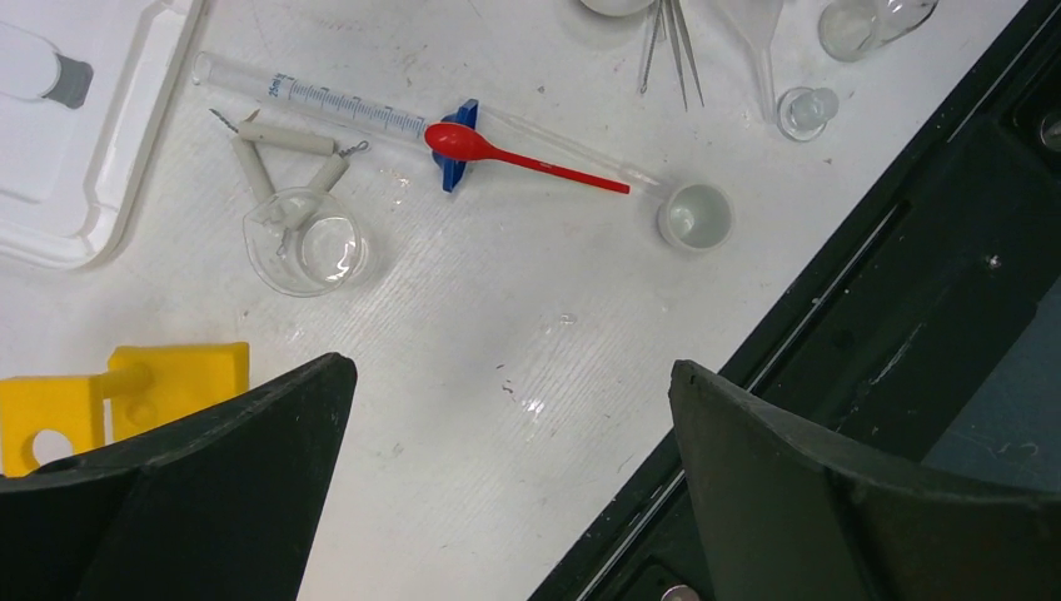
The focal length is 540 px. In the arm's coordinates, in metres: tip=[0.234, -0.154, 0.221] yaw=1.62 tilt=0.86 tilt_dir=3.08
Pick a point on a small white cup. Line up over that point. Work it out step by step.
Small white cup: at (695, 218)
Spot straight below the gripper: (481, 322)
Offset right in the image ≈ 0.146 m
Offset up in the image ≈ 0.071 m
Image right, in the arm's axes = (cos(yaw), sin(yaw)) = (cos(1.62), sin(1.62)) = (-0.049, 0.999)
Image up, in the arm's axes = (-sin(yaw), cos(yaw)) = (-0.999, -0.049)
Move = offset right × image right + offset up × image up = 0.146 × (-0.049, 0.999) + 0.071 × (-0.999, -0.049) = (-0.078, 0.142) m
Goal = tip + move = (0.234, -0.154) + (-0.078, 0.142) = (0.156, -0.012) m
Distance to move = √((-0.078)² + 0.142²) = 0.162 m
Lined up before the move (within 0.02 m)? 0.162 ≥ 0.02, so no
